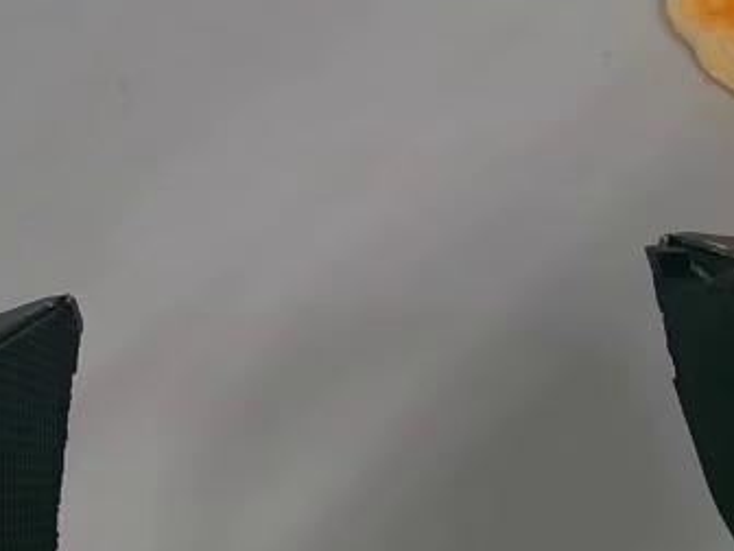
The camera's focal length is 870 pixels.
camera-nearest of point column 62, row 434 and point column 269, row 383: point column 62, row 434
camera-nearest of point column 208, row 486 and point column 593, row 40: point column 208, row 486
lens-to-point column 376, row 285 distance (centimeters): 17.9
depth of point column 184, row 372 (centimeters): 16.8
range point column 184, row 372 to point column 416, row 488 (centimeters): 5.0
